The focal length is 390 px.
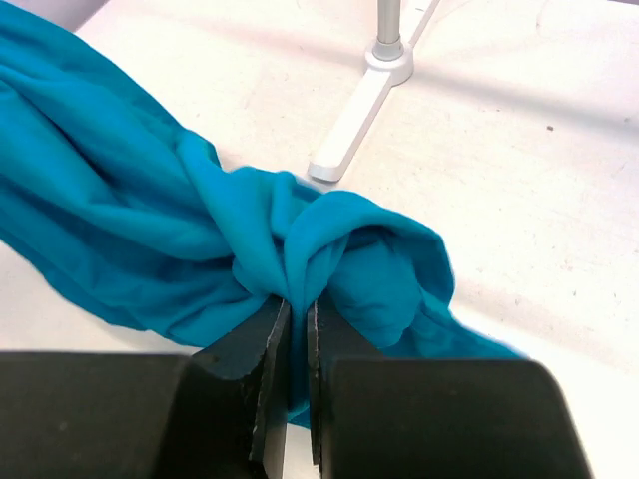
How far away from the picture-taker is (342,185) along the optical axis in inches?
16.38

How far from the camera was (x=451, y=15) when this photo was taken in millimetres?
505

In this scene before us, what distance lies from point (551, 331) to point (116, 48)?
68.1 centimetres

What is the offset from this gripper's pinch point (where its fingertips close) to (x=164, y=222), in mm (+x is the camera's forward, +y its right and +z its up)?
(27, -64, 27)

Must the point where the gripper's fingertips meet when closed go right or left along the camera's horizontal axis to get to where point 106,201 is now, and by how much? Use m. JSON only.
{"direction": "left", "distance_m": 0.091}

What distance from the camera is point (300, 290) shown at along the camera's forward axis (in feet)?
0.39

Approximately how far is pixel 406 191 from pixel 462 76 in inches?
6.81

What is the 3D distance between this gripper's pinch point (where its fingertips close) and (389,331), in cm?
3.8

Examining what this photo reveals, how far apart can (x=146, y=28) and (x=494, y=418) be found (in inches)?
28.63

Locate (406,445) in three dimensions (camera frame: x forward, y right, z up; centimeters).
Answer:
(3.4, 0.8, -1.8)

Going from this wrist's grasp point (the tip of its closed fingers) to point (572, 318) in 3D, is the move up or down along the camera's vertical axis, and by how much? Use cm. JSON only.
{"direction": "down", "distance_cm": 4.5}

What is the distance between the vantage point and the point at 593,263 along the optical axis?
0.34 meters

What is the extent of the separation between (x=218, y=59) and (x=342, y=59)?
177 mm

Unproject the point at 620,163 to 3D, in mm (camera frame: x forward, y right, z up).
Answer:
(377, 293, 80)

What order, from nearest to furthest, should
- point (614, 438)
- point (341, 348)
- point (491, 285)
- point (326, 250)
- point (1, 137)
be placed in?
point (614, 438) → point (341, 348) → point (326, 250) → point (1, 137) → point (491, 285)

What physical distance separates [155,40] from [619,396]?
700 millimetres

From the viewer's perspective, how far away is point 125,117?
178 mm

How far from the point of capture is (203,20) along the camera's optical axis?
58.6 cm

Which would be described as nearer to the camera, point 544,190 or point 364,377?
point 364,377

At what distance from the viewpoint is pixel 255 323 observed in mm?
99

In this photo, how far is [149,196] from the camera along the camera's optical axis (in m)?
0.18

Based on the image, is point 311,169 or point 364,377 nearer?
point 364,377

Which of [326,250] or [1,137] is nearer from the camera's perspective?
[326,250]

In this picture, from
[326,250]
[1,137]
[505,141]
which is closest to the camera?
[326,250]

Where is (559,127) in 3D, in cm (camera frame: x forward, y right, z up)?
(40.6, 25.1, 12.4)

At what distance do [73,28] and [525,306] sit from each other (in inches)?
31.09

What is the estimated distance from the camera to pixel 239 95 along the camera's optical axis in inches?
19.77
